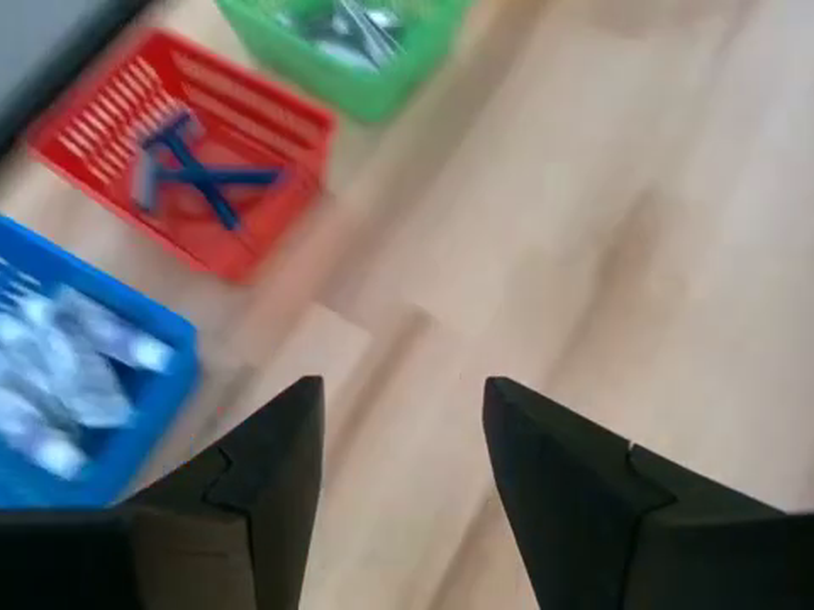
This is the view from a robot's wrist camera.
From the wrist cam's viewpoint, getting the tool on the red basket located at (158, 75) means going up.
Relative to the gripper, the blue basket located at (4, 263) is on the left.
To point straight at the green basket located at (370, 94), the robot's hand shifts in its camera picture up.
With respect to the fingers, the red basket located at (158, 75) is located on the left.
The remaining forward travel before the fingers are even with the green basket located at (370, 94) is 25 centimetres.
The forward offset of the red basket located at (158, 75) from the gripper's fingertips along the approach axis is 29 centimetres.
